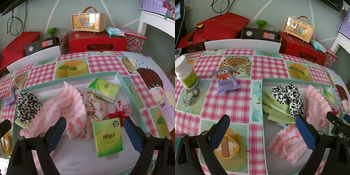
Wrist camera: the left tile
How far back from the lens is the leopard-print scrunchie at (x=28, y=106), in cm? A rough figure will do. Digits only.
13
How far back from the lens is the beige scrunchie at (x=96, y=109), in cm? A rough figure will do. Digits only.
16
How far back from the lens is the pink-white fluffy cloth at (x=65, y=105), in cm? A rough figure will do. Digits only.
16
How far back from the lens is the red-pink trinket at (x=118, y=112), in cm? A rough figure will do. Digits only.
15
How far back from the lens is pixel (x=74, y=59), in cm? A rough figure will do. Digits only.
31
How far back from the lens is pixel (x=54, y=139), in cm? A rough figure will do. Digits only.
7
